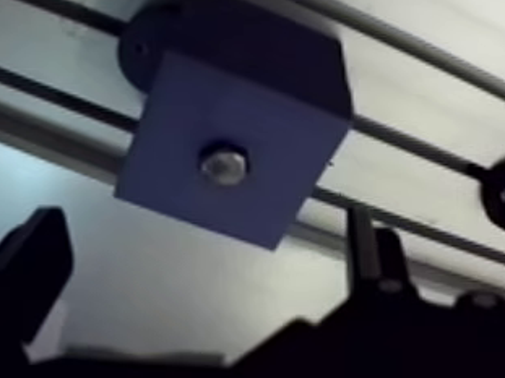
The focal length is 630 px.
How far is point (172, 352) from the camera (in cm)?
40.6
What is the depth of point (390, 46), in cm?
29.2
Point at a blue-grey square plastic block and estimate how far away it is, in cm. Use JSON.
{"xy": [247, 94], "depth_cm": 22.5}
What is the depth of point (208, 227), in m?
0.26
